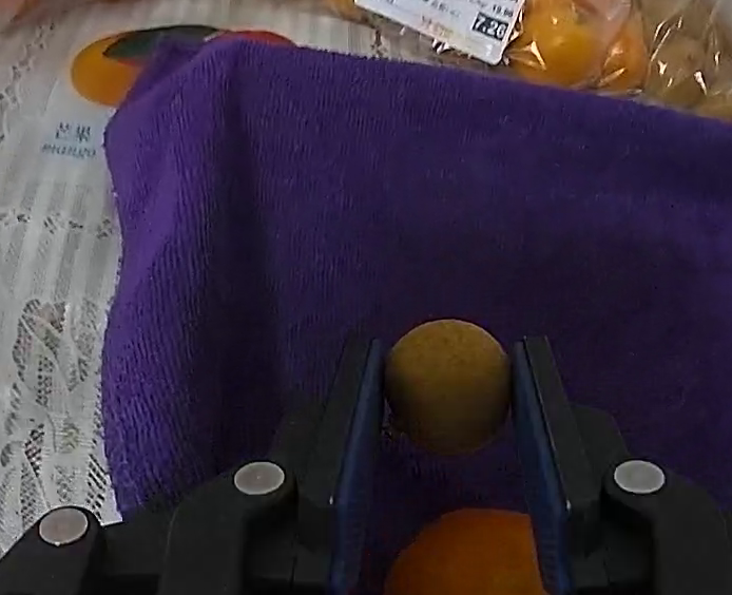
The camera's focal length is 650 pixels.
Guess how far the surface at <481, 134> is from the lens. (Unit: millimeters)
It's about 171 mm away.
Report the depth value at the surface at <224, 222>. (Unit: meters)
0.138 m or so.
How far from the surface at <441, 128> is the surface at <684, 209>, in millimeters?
Estimated: 94 mm.
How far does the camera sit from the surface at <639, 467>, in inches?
Looks like 3.1 in.
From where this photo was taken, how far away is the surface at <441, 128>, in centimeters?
16.8 cm.
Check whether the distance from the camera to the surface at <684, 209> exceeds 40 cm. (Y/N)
N
